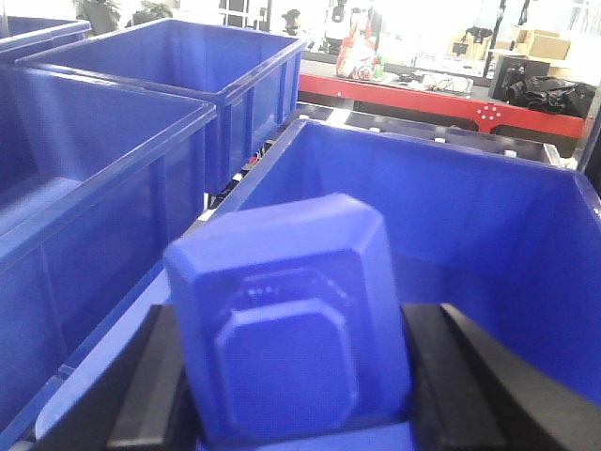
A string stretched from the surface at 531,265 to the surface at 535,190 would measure 97 mm.
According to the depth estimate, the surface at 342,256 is 78 mm from the camera.
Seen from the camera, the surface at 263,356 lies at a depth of 81 mm.
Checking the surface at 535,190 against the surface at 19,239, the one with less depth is the surface at 19,239.
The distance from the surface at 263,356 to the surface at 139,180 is 445 mm.
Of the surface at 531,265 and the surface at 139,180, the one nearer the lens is the surface at 139,180.
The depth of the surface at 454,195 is 598 mm.
